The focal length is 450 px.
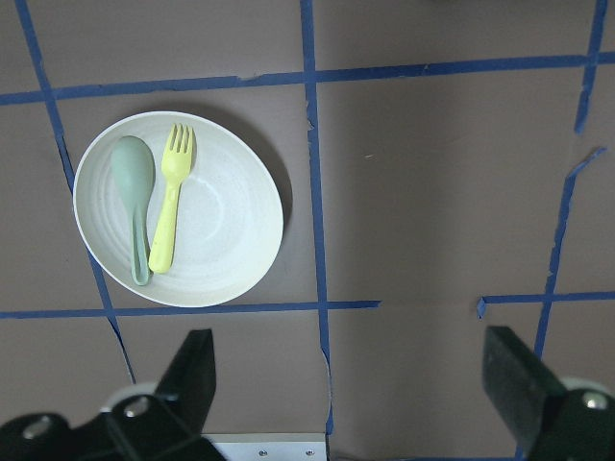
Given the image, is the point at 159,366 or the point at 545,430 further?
the point at 159,366

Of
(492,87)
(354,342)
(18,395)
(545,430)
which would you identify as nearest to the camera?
(545,430)

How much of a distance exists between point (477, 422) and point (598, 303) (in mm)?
201

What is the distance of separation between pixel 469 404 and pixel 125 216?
0.444 meters

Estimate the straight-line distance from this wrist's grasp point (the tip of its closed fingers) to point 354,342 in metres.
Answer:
0.357

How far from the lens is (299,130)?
0.411m

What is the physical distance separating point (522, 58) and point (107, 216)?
0.412 m

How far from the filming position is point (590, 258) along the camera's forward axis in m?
0.452

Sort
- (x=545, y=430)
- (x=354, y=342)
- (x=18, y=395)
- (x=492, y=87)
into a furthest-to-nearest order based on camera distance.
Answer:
1. (x=18, y=395)
2. (x=354, y=342)
3. (x=492, y=87)
4. (x=545, y=430)

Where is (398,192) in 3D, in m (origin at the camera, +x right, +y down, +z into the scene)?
(0.079, -0.035, 0.431)

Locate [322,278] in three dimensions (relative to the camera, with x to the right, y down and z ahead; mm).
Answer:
(7, 52, 473)

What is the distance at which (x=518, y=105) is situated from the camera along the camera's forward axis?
39.5 cm

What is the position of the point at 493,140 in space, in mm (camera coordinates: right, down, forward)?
(162, -80, 408)

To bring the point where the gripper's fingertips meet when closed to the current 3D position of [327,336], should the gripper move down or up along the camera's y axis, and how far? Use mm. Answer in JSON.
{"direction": "down", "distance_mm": 82}

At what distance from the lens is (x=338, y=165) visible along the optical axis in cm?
42.3

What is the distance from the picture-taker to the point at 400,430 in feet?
1.826

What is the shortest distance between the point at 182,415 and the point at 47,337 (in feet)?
1.635

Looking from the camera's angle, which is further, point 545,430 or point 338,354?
point 338,354

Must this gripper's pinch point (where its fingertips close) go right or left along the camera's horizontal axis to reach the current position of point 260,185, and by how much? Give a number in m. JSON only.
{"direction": "left", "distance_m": 0.063}

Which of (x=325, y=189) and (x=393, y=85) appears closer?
(x=393, y=85)

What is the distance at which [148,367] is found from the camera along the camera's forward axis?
53.0cm

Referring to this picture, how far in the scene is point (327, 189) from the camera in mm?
434

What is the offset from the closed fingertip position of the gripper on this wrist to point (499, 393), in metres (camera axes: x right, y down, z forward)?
(0.042, 0.010, -0.028)

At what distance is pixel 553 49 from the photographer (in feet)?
1.232

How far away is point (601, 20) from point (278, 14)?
0.869 ft

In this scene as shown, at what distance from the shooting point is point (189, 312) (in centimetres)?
49.9

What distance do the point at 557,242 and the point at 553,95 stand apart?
0.477 ft
